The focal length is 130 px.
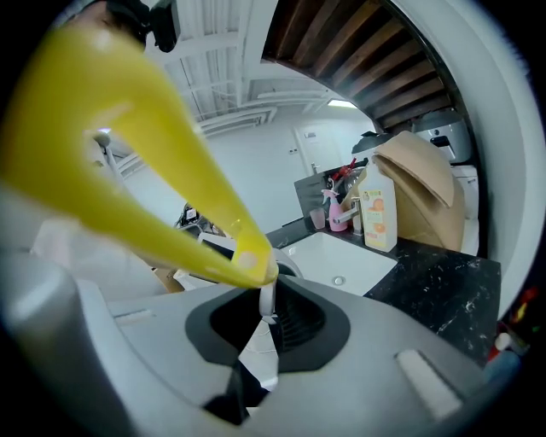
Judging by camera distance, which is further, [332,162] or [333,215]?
[332,162]

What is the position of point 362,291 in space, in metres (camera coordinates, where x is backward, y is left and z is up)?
(-0.246, -0.213, -0.187)

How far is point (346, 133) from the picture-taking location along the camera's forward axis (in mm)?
2805

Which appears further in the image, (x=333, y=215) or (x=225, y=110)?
(x=225, y=110)

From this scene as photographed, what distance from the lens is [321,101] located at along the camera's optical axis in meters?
2.065

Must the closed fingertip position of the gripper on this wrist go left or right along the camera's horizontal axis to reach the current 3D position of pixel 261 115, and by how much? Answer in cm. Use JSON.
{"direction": "left", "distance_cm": 21.6}

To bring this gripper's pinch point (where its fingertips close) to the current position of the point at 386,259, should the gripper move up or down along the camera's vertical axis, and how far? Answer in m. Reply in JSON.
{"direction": "down", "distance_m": 0.084}

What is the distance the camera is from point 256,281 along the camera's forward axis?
84mm

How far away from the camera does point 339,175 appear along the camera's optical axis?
80.0 centimetres

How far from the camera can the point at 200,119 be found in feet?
6.243

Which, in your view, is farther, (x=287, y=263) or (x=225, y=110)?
(x=225, y=110)

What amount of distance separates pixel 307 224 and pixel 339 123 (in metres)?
3.428

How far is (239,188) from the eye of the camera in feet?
7.970

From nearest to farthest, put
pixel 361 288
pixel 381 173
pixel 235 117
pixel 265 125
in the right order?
pixel 361 288 < pixel 381 173 < pixel 235 117 < pixel 265 125

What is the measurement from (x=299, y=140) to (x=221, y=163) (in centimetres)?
171.1

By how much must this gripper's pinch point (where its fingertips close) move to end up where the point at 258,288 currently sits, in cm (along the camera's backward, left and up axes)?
(1.9, 0.4, -0.3)

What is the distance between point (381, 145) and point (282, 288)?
461mm

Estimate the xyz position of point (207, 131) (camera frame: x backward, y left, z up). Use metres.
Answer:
(-2.005, 1.217, 1.535)

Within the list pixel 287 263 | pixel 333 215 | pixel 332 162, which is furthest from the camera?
pixel 332 162

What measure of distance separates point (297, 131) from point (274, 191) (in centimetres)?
147.3

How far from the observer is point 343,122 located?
2.753 meters

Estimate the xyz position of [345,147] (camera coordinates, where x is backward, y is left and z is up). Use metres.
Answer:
(-2.834, -1.828, 1.696)

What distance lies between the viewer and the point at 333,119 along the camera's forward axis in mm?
2690

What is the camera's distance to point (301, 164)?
2650mm

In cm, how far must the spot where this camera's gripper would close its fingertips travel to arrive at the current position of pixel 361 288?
30.1

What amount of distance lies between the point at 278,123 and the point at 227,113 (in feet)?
3.527

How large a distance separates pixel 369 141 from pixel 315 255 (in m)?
1.349
